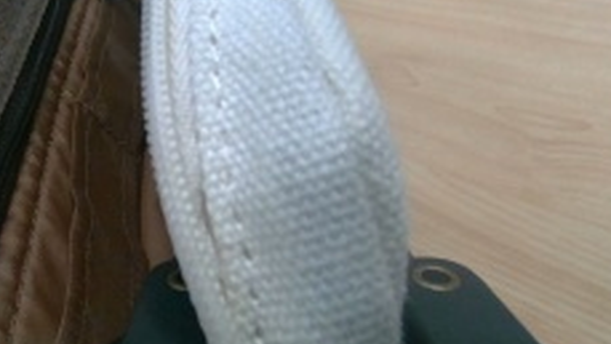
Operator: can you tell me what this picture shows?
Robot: a close-up of a white woven fabric item with a stitched edge, held above a light wood-grain surface next to some brown quilted material.
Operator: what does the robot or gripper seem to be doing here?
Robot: handling a white fabric item
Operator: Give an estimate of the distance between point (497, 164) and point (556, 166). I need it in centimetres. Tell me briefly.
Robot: approx 2.1 centimeters
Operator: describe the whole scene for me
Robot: a white, coarsely woven fabric item with visible stitching fills the middle of the view, with dark green pieces with metal-ringed holes showing on either side at the bottom. brown stitched material runs along the left side. the right side is a pale wood-grain surface.
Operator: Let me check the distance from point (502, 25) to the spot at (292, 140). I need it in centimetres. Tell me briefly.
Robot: Close to 27.3 centimeters.
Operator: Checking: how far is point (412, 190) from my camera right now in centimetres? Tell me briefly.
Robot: About 23.4 centimeters from the camera.
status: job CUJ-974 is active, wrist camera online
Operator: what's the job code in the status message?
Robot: the job code is CUJ-974.
